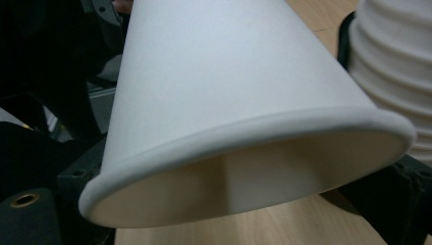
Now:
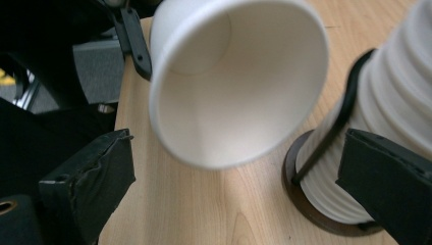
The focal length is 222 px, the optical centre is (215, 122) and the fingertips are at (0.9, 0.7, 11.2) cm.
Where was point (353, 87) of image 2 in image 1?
[344, 40]
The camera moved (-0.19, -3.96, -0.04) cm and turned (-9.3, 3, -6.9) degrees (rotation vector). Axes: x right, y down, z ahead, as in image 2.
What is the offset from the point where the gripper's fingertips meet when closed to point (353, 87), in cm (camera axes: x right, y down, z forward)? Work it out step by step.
Same point in image 1: (344, 40)
Lens distortion: small
Corrected for the turn = (344, 40) rotated by (9.3, -3, 6.9) degrees = (349, 16)
Disparity in y = 16 - 87 = -71 px
Pixels from centre = 16 - 122 = -106 px
Depth = (focal length * move down - pixels from centre * move ahead) / disparity = (222 * (-3.96) - (-106) * (-0.04)) / (-71) = (-879.12 - 4.24) / (-71) = -883.36 / (-71) = 12.4 cm
Right of the camera = (x - centre x) * depth / focal length = (353 - 215) * 12.4 / 222 = 7.7 cm
Down from the camera = (y - centre y) * depth / focal length = (87 - 122) * 12.4 / 222 = -2.0 cm
From the fingertips = (right, down, depth) - fingertips = (7.7, -2.0, 12.4) - (0.9, 0.7, 11.2) = (6.8, -2.7, 1.2) cm
Between the fingers? no
